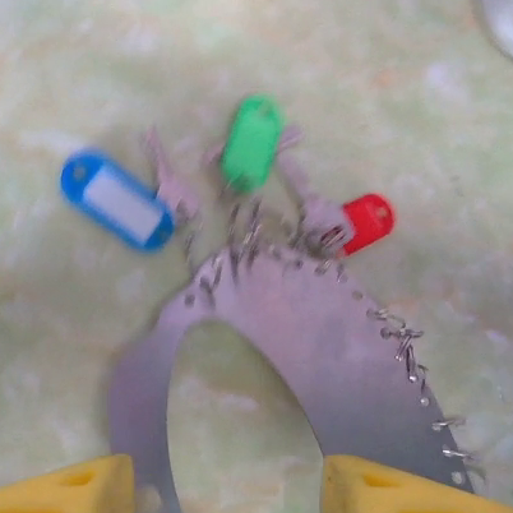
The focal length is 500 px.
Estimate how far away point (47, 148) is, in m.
0.19
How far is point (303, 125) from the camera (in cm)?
24.2
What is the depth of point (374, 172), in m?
0.25
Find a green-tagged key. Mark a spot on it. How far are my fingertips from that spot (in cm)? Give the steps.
Where the fingertips would meet: at (226, 448), depth ≈ 9.5 cm
Green-tagged key: at (253, 142), depth ≈ 21.6 cm
Ahead = object depth - fingertip depth = 21.6 - 9.5 = 12.1 cm
Right of the fingertips ≈ 1.3 cm
Down from the fingertips ≈ -9.4 cm
Distance = √(ahead² + right² + down²) = √(12.1² + 1.3² + (-9.4)²) = 15.4 cm
